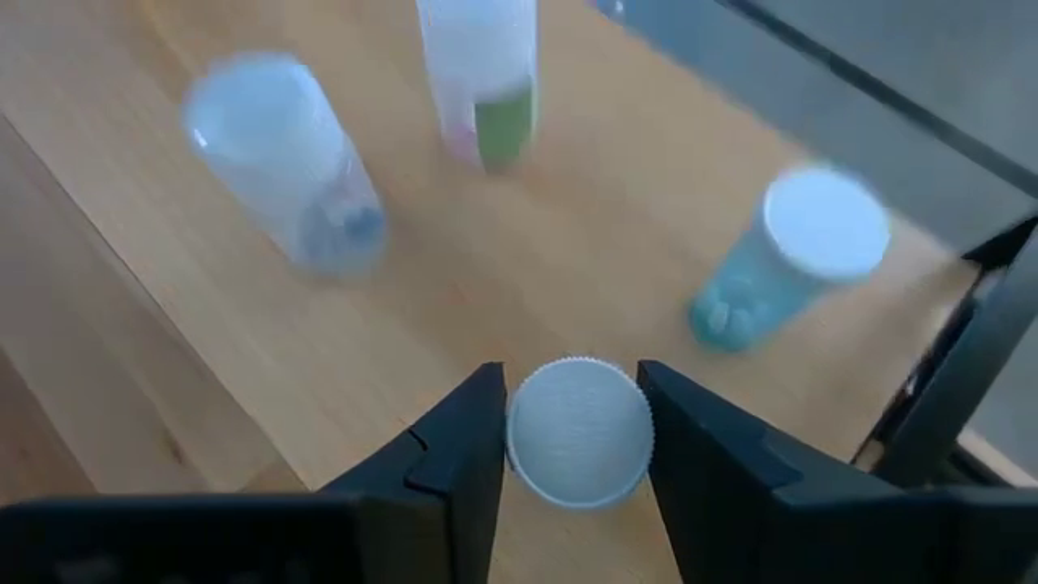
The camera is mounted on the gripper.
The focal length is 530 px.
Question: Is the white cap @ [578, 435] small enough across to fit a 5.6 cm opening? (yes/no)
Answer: yes

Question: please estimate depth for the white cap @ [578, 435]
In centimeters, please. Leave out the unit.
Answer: 8.7

